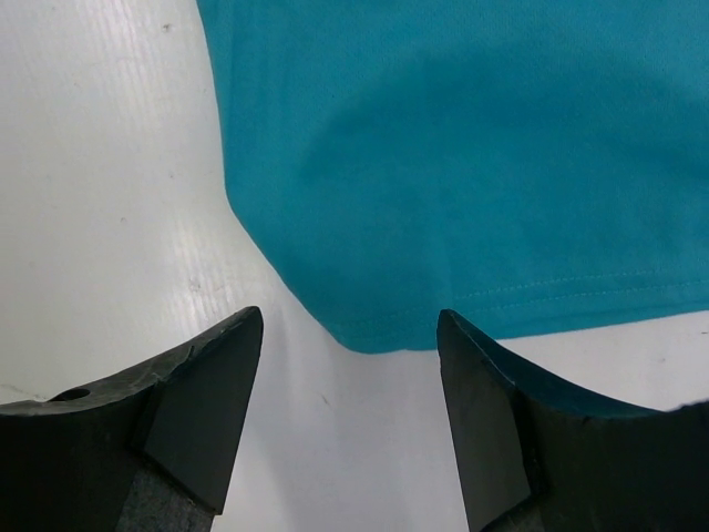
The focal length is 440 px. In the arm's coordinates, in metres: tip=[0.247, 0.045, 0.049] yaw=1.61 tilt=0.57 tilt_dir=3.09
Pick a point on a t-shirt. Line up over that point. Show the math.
T-shirt: pixel (466, 144)
Going straight down, the gripper lands at: (346, 282)
Offset right in the image ≈ 0.047 m
Offset up in the image ≈ 0.056 m
Image right, in the arm's axes = (cos(yaw), sin(yaw)) = (cos(1.61), sin(1.61)) = (-0.039, 0.999)
Image up, in the arm's axes = (-sin(yaw), cos(yaw)) = (-0.999, -0.039)
Move = offset right × image right + offset up × image up = 0.047 × (-0.039, 0.999) + 0.056 × (-0.999, -0.039) = (-0.058, 0.045) m
Target = tip + move = (0.247, 0.045) + (-0.058, 0.045) = (0.189, 0.090) m
Distance to move = √((-0.058)² + 0.045²) = 0.073 m
Already lined up (within 0.02 m)? 0.073 ≥ 0.02, so no
